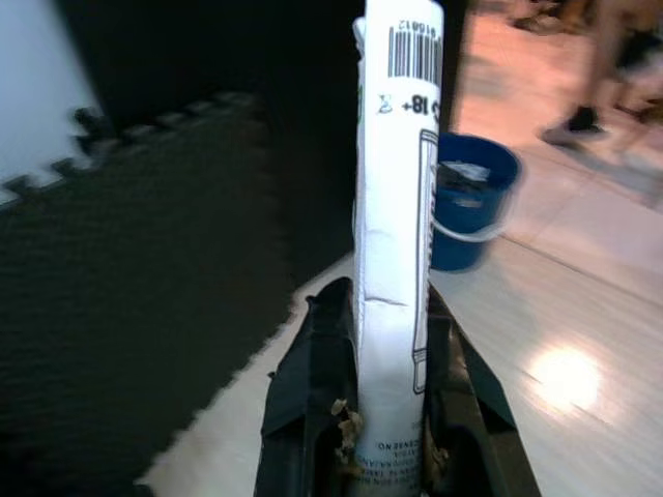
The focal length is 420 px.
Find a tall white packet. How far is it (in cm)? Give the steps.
Pixel: (399, 33)
Opposite edges: (355, 248), (430, 248)
Size in pixels = 430 - 355 = 75 px
True size ~ 1.2 cm
Distance from the camera = focal length * true size / size in pixels = 420 * 1.2 / 75 = 6.7 cm
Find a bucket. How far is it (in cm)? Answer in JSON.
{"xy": [470, 217], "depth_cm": 97.0}
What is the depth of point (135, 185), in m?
0.590
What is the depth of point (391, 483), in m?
0.067
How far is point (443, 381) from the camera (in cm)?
6.5
